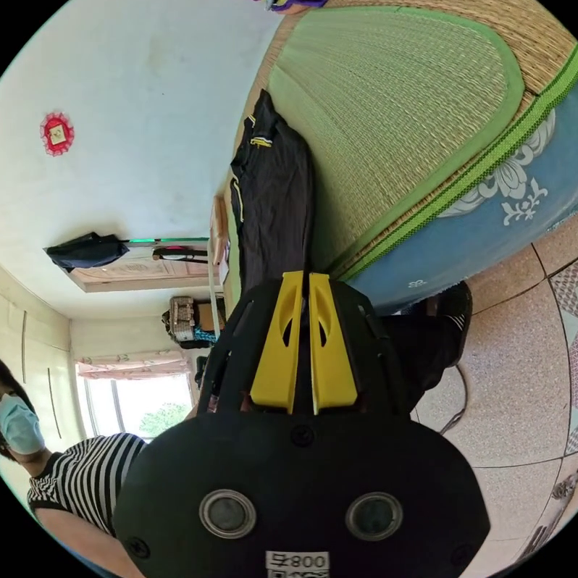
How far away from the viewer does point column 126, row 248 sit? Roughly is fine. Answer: 4 ft
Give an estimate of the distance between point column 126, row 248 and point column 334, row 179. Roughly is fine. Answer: 6 ft
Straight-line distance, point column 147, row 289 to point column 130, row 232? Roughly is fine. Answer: 4 ft
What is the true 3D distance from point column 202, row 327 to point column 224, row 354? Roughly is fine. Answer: 9 ft
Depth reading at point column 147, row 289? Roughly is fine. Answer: 7 ft
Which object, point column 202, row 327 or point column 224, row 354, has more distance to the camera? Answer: Point column 202, row 327
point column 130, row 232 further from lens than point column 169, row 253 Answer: No
